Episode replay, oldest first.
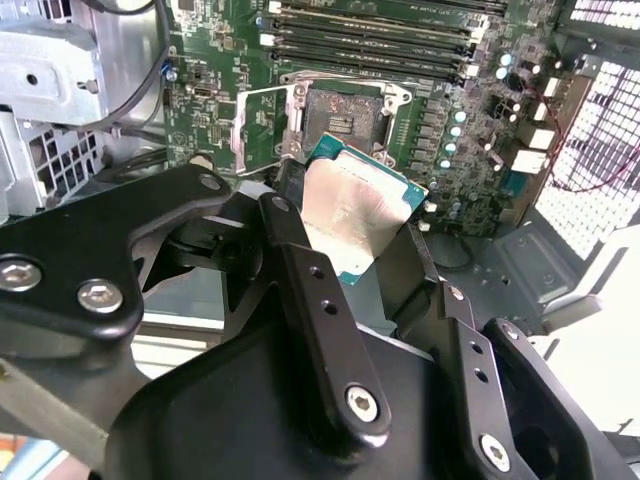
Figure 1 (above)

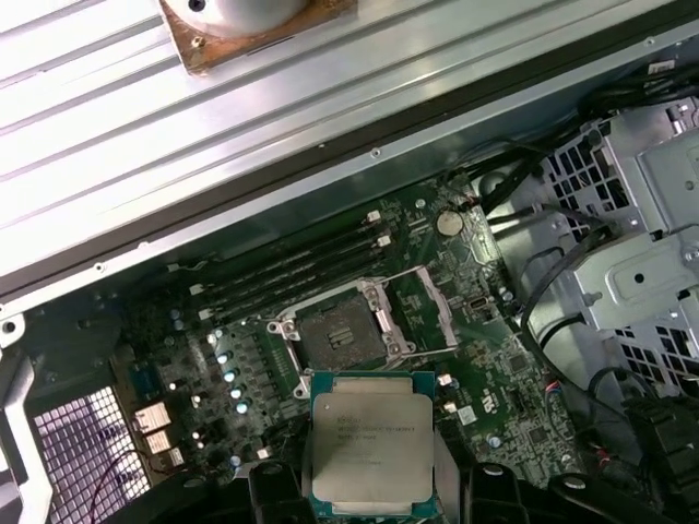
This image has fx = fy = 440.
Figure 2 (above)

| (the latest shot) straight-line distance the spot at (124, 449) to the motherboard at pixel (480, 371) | 26.5 cm |
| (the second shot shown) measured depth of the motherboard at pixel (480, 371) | 34.2 cm |
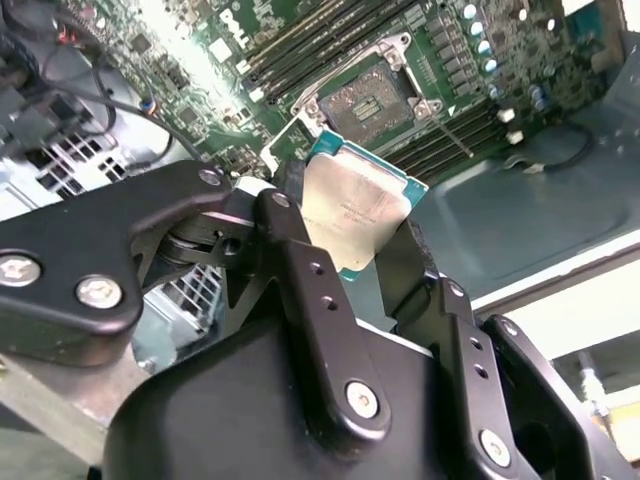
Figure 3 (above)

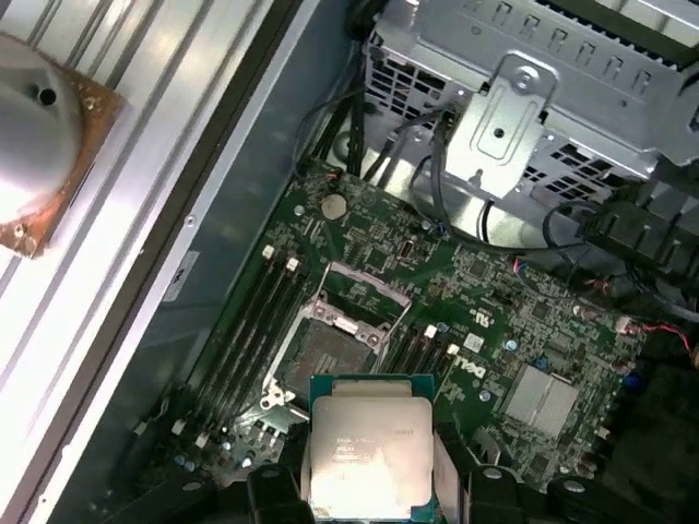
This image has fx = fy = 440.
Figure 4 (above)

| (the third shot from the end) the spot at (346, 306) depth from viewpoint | 34.2 cm |
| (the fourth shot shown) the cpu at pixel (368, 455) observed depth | 14.9 cm |
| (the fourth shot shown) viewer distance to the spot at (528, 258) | 34.9 cm |
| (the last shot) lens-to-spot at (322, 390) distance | 15.4 cm |
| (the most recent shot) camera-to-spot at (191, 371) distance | 33.9 cm |
